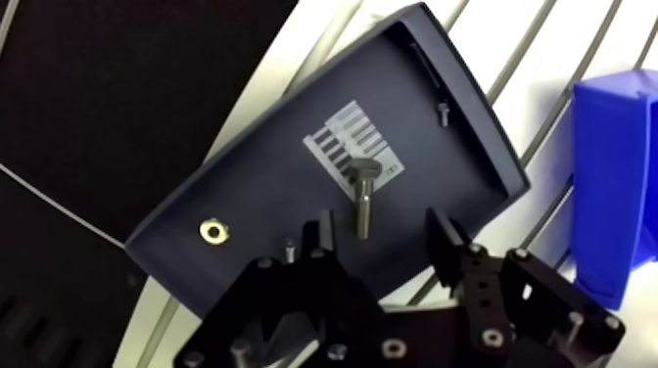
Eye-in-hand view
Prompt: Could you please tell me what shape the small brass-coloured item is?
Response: It is ring-shaped, with a hole in the middle.

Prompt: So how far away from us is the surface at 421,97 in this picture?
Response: 19.9 cm from the camera.

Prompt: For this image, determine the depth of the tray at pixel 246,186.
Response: Approximately 21.4 cm.

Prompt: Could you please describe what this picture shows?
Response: A black gripper is positioned over a dark tray holding a few metal bolts, a brass-coloured ring and a pale striped label, with a blue plastic container off to the right.

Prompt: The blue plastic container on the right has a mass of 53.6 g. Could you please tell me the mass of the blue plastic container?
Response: 53.6 g

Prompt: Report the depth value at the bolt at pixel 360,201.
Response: Somewhere near 20.9 cm.

